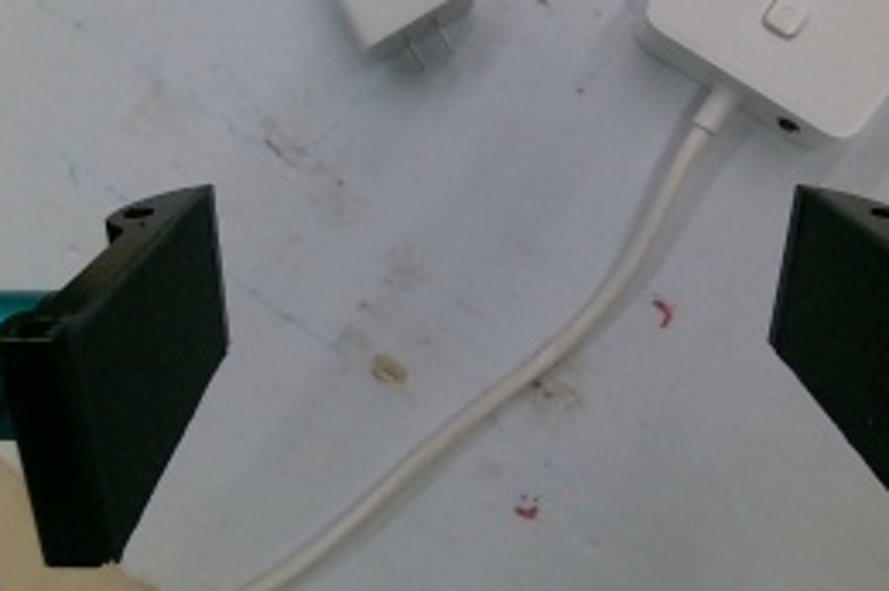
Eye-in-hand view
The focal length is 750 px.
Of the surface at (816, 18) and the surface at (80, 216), the surface at (80, 216) is lower.
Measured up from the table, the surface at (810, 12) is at 0.029 m.
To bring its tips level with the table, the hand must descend 0.187 m.
